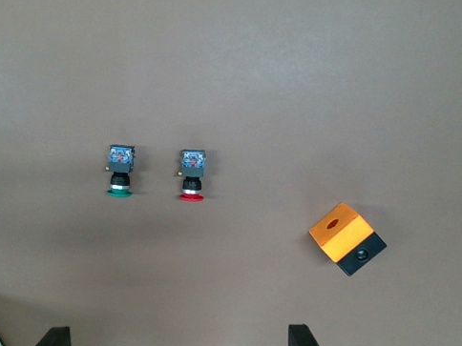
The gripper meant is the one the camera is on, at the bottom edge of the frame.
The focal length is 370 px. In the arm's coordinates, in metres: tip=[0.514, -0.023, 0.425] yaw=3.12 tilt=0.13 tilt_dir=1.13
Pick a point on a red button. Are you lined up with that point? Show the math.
Red button: pixel (192, 176)
Where the gripper would land: (208, 172)
Gap right in the picture ≈ -0.025 m
Gap up in the picture ≈ -0.003 m
Picture right, in the arm's axes = (cos(yaw), sin(yaw)) = (cos(3.12), sin(3.12)) = (-1.000, 0.022)
Picture up, in the arm's axes = (-sin(yaw), cos(yaw)) = (-0.022, -1.000)
Move = gap right × picture right + gap up × picture up = -0.025 × (-1.000, 0.022) + (-0.003) × (-0.022, -1.000) = (0.025, 0.002) m
Goal = tip + move = (0.514, -0.023) + (0.025, 0.002) = (0.539, -0.021) m
Distance to move = √(0.025² + 0.002²) = 0.025 m
Lined up (within 0.02 m)? 0.025 ≥ 0.02, so no
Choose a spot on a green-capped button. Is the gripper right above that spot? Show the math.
Green-capped button: pixel (119, 171)
Where the gripper would land: (208, 172)
Gap right in the picture ≈ -0.133 m
Gap up in the picture ≈ 0.008 m
Picture right, in the arm's axes = (cos(yaw), sin(yaw)) = (cos(3.12), sin(3.12)) = (-1.000, 0.022)
Picture up, in the arm's axes = (-sin(yaw), cos(yaw)) = (-0.022, -1.000)
Move = gap right × picture right + gap up × picture up = -0.133 × (-1.000, 0.022) + 0.008 × (-0.022, -1.000) = (0.133, -0.011) m
Goal = tip + move = (0.514, -0.023) + (0.133, -0.011) = (0.647, -0.034) m
Distance to move = √(0.133² + (-0.011)²) = 0.133 m
Lined up (within 0.02 m)? 0.133 ≥ 0.02, so no
